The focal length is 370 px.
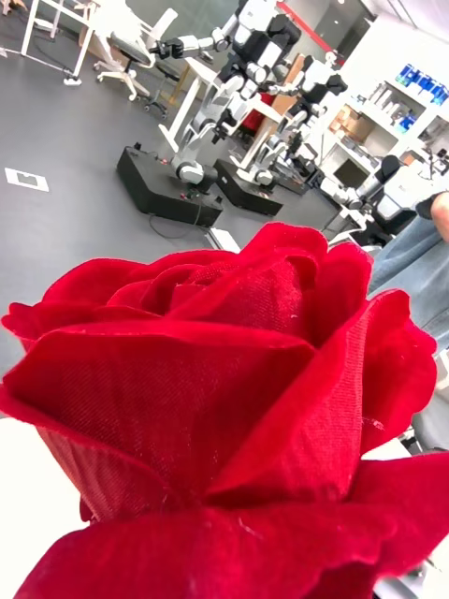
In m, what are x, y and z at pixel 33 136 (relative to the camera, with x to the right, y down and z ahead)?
(-1.336, -1.157, 2.566)

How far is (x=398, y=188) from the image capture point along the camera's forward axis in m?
1.95

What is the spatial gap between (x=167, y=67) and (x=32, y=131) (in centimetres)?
272.1

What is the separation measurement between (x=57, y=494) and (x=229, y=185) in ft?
12.30

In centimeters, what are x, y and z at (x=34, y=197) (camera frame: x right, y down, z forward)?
(-108.9, -59.5, 210.7)

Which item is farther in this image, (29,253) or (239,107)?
(239,107)

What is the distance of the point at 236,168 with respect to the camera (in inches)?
164.58

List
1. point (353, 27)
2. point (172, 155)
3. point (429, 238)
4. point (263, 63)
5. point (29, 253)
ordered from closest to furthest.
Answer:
point (429, 238), point (29, 253), point (263, 63), point (172, 155), point (353, 27)

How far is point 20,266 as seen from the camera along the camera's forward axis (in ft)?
5.59

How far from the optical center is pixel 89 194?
2.44 meters

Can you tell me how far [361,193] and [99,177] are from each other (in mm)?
1821

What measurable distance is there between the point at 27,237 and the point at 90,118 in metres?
2.00

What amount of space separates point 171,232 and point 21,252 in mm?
1143

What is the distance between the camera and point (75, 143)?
9.318 ft

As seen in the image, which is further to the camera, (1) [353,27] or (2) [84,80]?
(1) [353,27]

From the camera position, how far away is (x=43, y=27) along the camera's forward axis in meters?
4.27

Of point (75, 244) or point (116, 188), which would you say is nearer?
point (75, 244)

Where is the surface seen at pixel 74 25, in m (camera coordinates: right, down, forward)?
(-1.844, -3.417, 4.516)

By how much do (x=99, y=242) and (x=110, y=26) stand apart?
10.366 feet

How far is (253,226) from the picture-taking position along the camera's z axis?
3.69 metres

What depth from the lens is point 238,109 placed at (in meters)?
2.62

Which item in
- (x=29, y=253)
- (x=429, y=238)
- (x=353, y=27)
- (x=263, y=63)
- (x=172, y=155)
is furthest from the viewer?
(x=353, y=27)

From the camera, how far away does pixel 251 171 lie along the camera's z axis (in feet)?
13.84
